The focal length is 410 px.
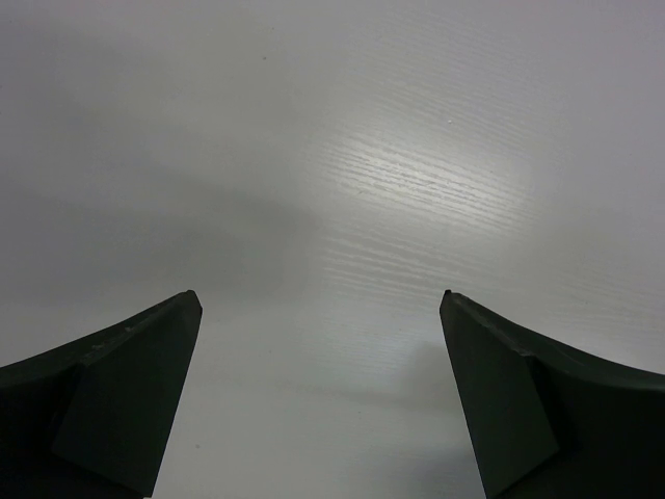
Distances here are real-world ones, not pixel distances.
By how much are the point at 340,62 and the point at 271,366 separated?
0.198 meters

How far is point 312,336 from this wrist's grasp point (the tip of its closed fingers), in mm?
134

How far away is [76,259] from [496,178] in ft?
0.875

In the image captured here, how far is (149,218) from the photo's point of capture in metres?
0.237

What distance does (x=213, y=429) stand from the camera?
281mm

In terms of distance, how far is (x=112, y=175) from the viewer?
0.227 meters

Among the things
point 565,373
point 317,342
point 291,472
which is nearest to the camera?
point 565,373

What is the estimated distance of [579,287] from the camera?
1.011 ft

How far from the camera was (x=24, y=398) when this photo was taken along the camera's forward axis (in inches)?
2.62

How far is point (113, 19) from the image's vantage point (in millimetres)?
209

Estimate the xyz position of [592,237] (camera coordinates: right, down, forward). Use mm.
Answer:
(190, -9, 299)

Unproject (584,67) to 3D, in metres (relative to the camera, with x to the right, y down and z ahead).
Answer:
(0.162, -0.120, 0.263)

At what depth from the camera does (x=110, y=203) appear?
0.231 metres

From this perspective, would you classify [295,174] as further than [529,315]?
No

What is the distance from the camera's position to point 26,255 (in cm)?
23.0

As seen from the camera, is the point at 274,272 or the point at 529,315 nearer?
the point at 274,272

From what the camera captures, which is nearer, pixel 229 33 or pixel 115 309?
pixel 229 33

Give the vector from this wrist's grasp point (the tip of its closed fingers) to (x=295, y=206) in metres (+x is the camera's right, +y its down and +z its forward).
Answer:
(-0.018, -0.045, 0.102)

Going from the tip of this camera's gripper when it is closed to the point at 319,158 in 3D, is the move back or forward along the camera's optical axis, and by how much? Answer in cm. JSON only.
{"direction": "forward", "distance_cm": 9.8}

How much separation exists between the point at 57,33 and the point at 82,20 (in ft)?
0.047

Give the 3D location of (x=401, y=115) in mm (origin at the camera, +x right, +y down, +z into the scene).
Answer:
(40, -82, 249)

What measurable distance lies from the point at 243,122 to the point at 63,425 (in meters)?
0.190

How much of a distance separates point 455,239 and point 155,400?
217 mm

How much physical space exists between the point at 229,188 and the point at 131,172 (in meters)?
0.054

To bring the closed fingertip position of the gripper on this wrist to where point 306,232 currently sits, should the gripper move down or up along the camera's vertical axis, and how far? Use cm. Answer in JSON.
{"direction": "up", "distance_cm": 3.0}

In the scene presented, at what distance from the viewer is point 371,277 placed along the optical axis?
273 millimetres

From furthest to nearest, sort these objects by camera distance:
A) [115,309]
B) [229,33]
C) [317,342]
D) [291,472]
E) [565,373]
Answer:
[291,472]
[317,342]
[115,309]
[229,33]
[565,373]
